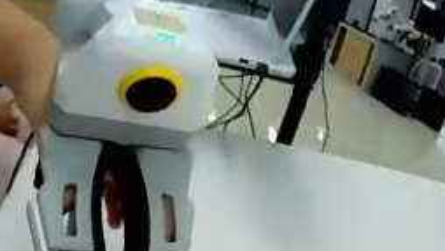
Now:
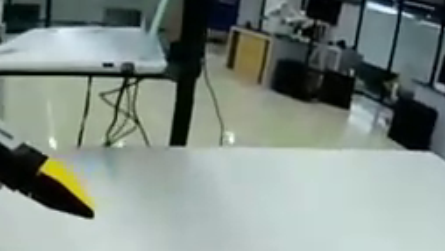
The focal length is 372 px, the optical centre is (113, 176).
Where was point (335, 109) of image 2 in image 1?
[426, 128]
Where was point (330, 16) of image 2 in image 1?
[437, 32]
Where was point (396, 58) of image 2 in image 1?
out of view
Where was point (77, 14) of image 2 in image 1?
out of view
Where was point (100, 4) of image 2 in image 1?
out of view
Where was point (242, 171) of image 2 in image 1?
[339, 182]
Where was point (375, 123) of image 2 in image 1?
out of view
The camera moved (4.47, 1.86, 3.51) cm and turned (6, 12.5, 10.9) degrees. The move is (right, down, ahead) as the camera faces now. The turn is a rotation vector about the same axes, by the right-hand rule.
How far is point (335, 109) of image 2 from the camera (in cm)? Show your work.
In image 1: (426, 128)
Lens distortion: too large to triangulate
Estimated depth ≈ 453.1 cm
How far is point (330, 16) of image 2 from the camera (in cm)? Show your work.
In image 1: (437, 32)
Lens distortion: too large to triangulate
Estimated depth ≈ 405.5 cm
